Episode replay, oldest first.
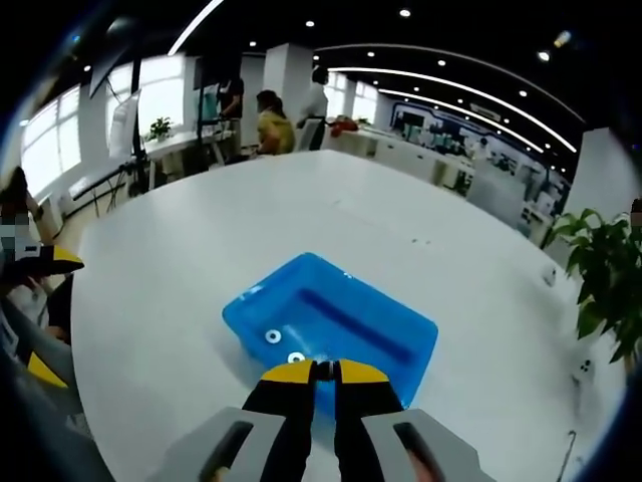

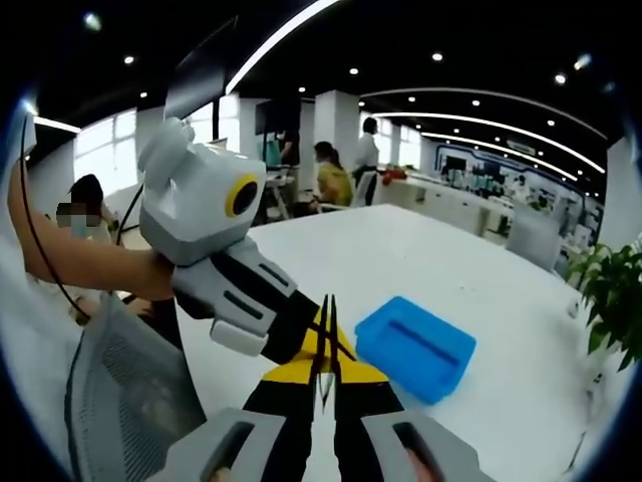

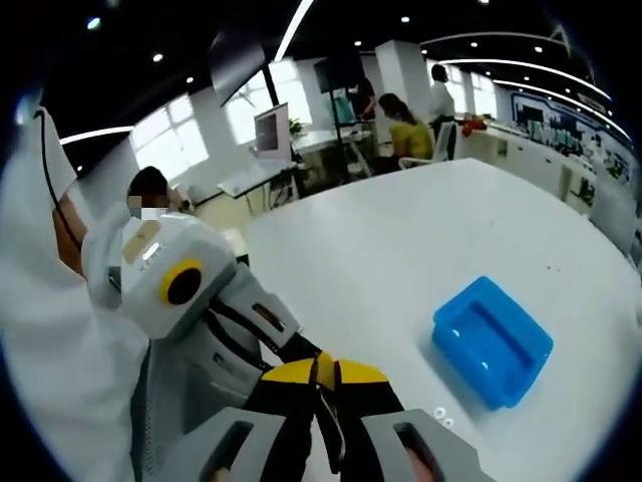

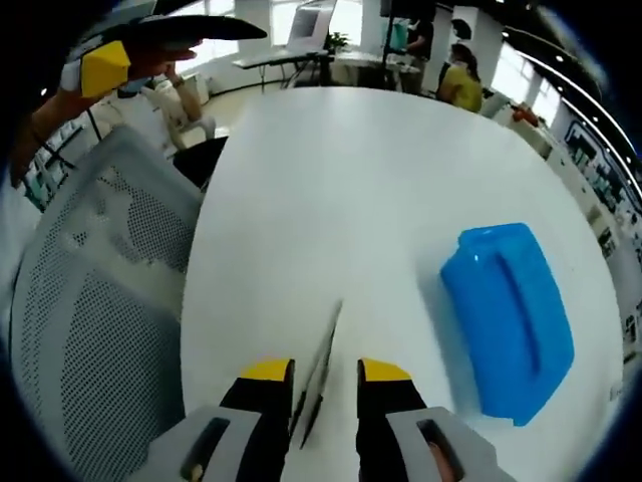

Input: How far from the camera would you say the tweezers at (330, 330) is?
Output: 15.4 cm.
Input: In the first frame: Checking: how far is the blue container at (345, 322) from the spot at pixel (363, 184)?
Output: 51.3 cm.
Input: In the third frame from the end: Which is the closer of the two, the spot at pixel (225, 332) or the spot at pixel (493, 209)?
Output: The spot at pixel (225, 332).
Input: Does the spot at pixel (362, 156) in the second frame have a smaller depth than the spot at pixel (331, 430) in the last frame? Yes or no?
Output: No.
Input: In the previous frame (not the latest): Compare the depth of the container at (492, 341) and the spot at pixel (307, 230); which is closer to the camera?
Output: The container at (492, 341).
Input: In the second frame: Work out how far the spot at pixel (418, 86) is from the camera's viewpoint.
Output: 261.4 cm.
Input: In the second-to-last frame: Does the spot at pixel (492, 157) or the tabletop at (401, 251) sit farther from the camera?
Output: The spot at pixel (492, 157).
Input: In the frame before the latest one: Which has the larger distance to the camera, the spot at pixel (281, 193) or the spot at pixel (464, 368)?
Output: The spot at pixel (281, 193).
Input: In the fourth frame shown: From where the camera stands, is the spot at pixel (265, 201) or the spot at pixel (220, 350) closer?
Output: The spot at pixel (220, 350).
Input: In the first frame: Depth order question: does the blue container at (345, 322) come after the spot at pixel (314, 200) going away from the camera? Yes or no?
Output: No.
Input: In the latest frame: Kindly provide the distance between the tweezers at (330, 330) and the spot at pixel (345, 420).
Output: 7.1 cm.
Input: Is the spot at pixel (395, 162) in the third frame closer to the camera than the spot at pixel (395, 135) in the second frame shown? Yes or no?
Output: Yes.
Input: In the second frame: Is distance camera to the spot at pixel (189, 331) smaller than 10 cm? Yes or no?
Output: No.
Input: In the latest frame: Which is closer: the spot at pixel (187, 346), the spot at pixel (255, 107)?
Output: The spot at pixel (187, 346).
